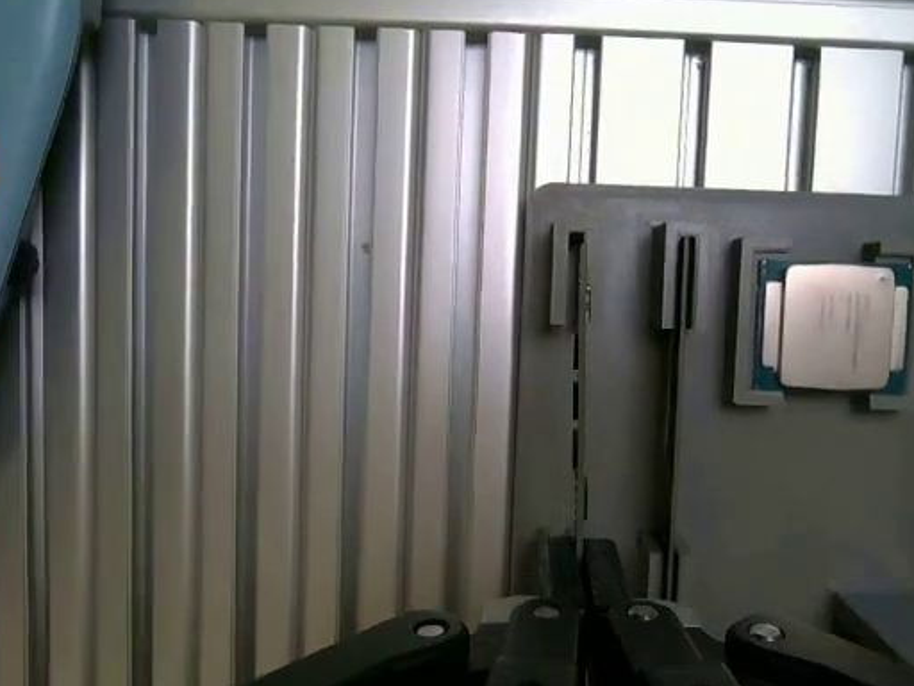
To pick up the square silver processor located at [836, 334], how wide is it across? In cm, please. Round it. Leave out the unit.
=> 4
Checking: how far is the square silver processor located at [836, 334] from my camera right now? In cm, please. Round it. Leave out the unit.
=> 24
